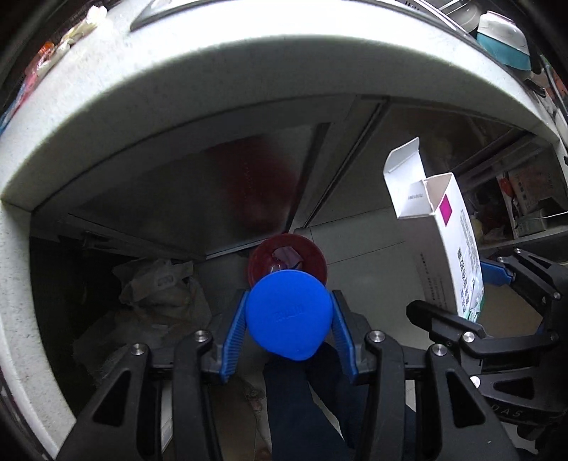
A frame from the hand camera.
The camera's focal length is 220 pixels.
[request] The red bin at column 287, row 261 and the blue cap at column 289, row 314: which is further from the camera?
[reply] The red bin
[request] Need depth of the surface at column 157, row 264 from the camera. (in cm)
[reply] Roughly 49.0 cm
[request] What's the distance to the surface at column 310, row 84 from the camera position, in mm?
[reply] Roughly 116 mm
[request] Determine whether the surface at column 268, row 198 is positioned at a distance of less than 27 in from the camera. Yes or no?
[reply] Yes
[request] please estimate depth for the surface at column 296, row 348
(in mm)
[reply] Roughly 94 mm
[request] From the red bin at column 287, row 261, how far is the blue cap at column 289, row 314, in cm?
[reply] Roughly 66.5 cm
